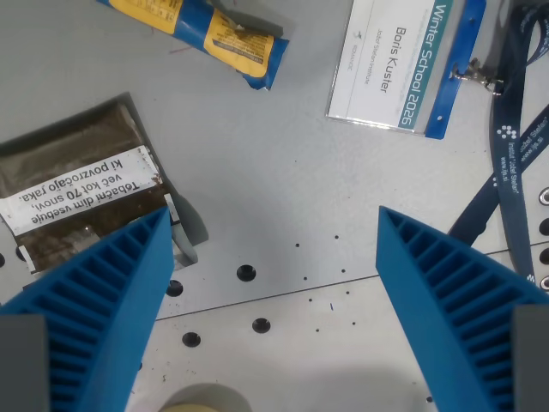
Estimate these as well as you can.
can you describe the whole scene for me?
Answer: a gripper with two ribbed blue fingers is over a light grey surface with some dark holes in it. there's a brown pouch with a white warning label on the left, a yellow and blue packet at the top, and a name badge with a dark blue lanyard on the right. part of a round tan object shows at the bottom edge.
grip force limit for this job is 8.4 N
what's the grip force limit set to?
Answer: 8.4 N
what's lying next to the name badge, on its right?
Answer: a dark blue lanyard with white printing is next to the badge.
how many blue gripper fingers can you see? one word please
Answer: two
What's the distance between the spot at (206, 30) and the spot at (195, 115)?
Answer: ~77mm
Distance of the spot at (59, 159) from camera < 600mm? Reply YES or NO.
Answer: YES
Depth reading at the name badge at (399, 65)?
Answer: ~405mm
